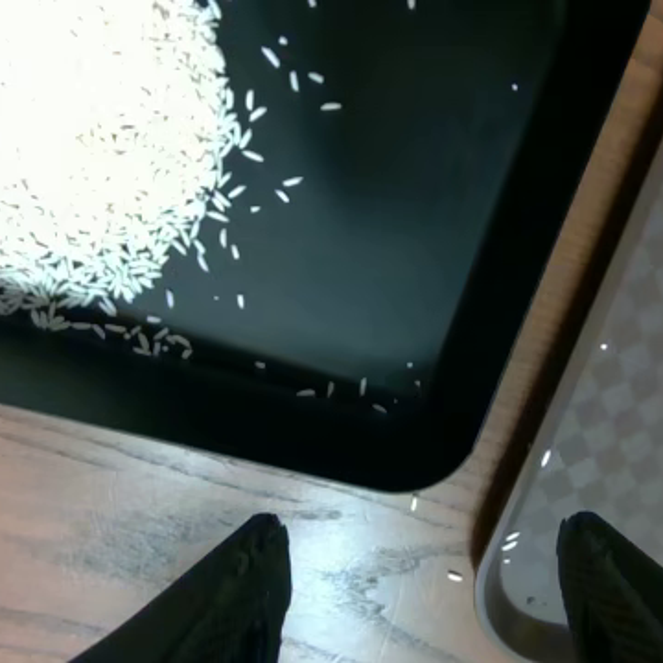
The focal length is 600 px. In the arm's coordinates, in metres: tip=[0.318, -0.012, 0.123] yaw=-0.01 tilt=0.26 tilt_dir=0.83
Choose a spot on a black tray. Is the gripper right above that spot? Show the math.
Black tray: at (387, 269)
Spot straight below the gripper: (354, 334)
Offset right in the image ≈ 0.013 m
Offset up in the image ≈ 0.023 m
Image right, in the arm's axes = (cos(yaw), sin(yaw)) = (cos(-0.01), sin(-0.01)) = (1.000, -0.010)
Image up, in the arm's axes = (-sin(yaw), cos(yaw)) = (0.010, 1.000)
Move = offset right · image right + offset up · image up = 0.013 · (1.000, -0.010) + 0.023 · (0.010, 1.000) = (0.013, 0.023) m
Target = tip + move = (0.318, -0.012) + (0.013, 0.023) = (0.331, 0.011) m
Distance to move = √(0.013² + 0.023²) = 0.026 m
Lined up (within 0.02 m)? 0.026 ≥ 0.02, so no
